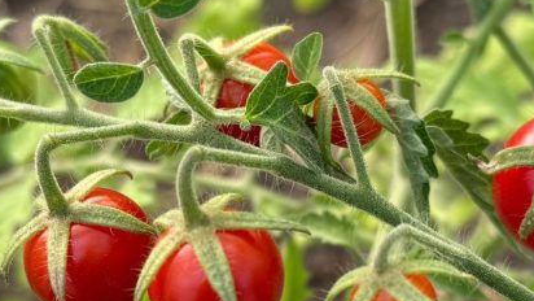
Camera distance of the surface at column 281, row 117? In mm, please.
248 mm
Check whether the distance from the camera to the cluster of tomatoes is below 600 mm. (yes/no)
yes
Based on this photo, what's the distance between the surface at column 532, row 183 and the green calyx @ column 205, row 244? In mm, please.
60 mm
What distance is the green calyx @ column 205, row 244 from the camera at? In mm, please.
255 mm
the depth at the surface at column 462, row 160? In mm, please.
284 mm
